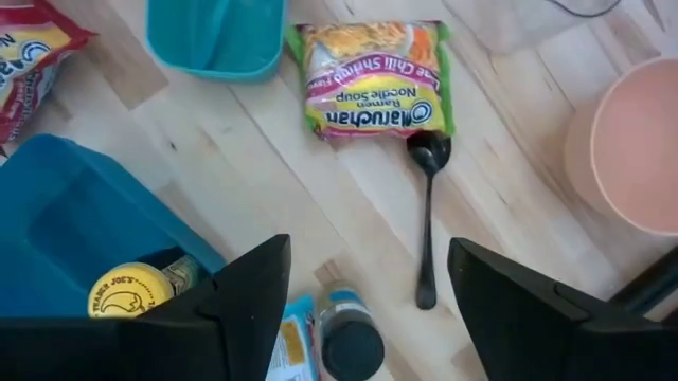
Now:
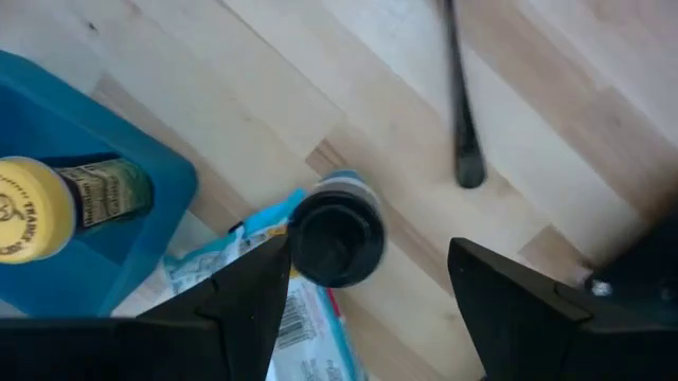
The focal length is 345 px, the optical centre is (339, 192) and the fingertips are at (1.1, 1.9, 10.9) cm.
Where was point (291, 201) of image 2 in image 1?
[301, 303]
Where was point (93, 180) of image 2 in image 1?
[180, 281]
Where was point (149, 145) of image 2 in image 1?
[200, 243]
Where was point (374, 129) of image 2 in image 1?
[365, 258]
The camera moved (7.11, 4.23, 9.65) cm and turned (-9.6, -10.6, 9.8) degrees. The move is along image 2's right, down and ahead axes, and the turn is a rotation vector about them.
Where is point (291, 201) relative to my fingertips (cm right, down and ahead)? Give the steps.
In image 1: (301, 303)
Lens distortion: small
Corrected for the turn = (301, 303) rotated by (9.6, 10.6, -9.8) degrees = (379, 241)
Parallax in x = 379 - 291 = 88 px
Pixels from centre = 379 - 339 = 40 px
Depth = (focal length × move right - pixels from centre × move ahead) / parallax = (345 × 7.11 - 40 × 9.65) / 88 = (2452.95 - 386) / 88 = 2066.95 / 88 = 23.5 cm
Right of the camera = (x - centre x) × depth / focal length = (291 - 339) × 23.5 / 345 = -3.3 cm
Down from the camera = (y - centre y) × depth / focal length = (201 - 192) × 23.5 / 345 = 0.6 cm
From the fingertips = (right, down, depth) - fingertips = (-3.3, 0.6, 23.5) - (1.1, 1.9, 10.9) = (-4.4, -1.3, 12.6) cm
Is that point where the fingertips would close? no
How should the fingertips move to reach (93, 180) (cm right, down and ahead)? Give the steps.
In image 1: (180, 281)
Lens distortion: small
Corrected for the turn = (180, 281) rotated by (9.6, 10.6, -9.8) degrees = (266, 236)
Parallax in x = 266 - 93 = 173 px
Pixels from centre = 266 - 339 = -73 px
Depth = (focal length × move right - pixels from centre × move ahead) / parallax = (345 × 7.11 - (-73) × 9.65) / 173 = (2452.95 - (-704.45)) / 173 = 3157.4 / 173 = 18.3 cm
Right of the camera = (x - centre x) × depth / focal length = (93 - 339) × 18.3 / 345 = -13.0 cm
Down from the camera = (y - centre y) × depth / focal length = (180 - 192) × 18.3 / 345 = -0.6 cm
From the fingertips = (right, down, depth) - fingertips = (-13.0, -0.6, 18.3) - (1.1, 1.9, 10.9) = (-14.1, -2.5, 7.4) cm
Is that point where the fingertips would close? no
